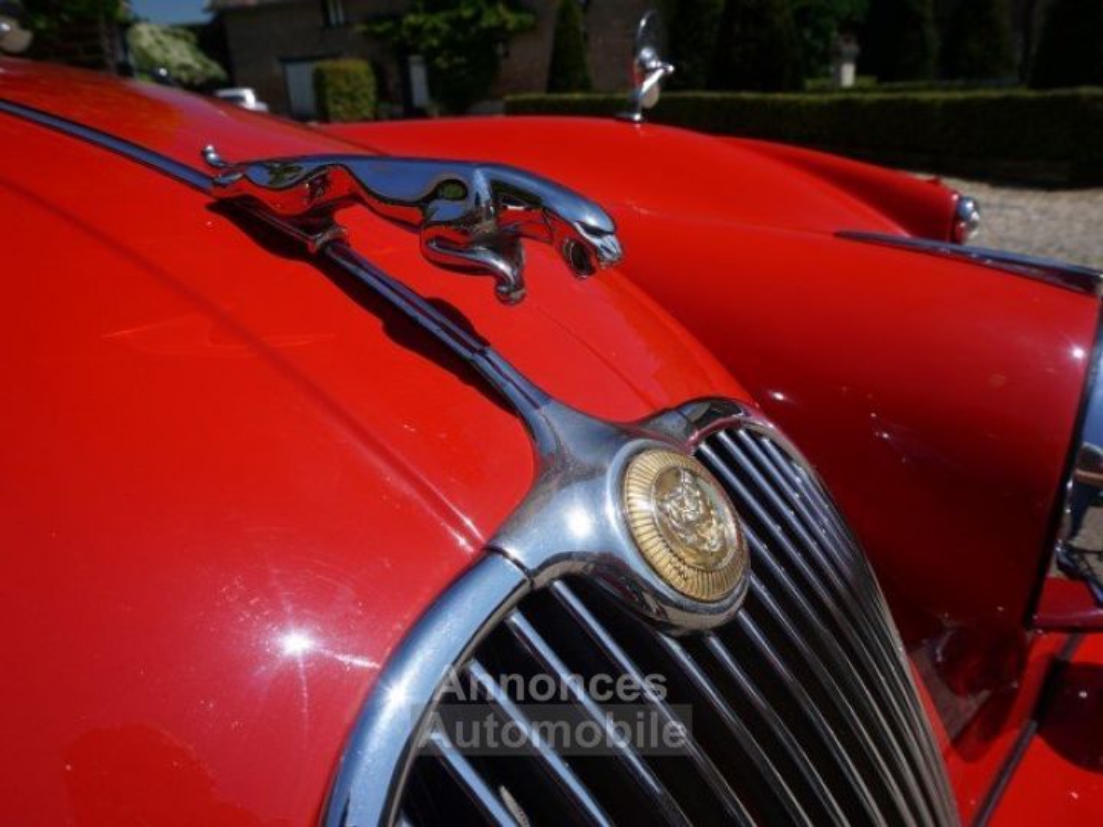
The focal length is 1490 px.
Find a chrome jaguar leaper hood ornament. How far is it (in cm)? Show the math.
Pixel: (434, 209)
Opposite edges: (204, 156), (618, 242)
Size in the image = √((618 − 204)² + (242 − 156)²) = 423 px
Real size ≈ 16.0 cm
Depth = focal length × real size / size in the image = 1490 × 16.0 / 423 = 56.4 cm
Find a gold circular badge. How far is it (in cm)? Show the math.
Pixel: (684, 524)
Opposite edges: (641, 452), (726, 594)
Size in the image = √((726 − 641)² + (594 − 452)²) = 165 px
Real size ≈ 6.1 cm
Depth = focal length × real size / size in the image = 1490 × 6.1 / 165 = 55.1 cm
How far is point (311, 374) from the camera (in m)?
0.554
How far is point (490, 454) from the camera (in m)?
0.548
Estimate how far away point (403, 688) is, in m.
0.483
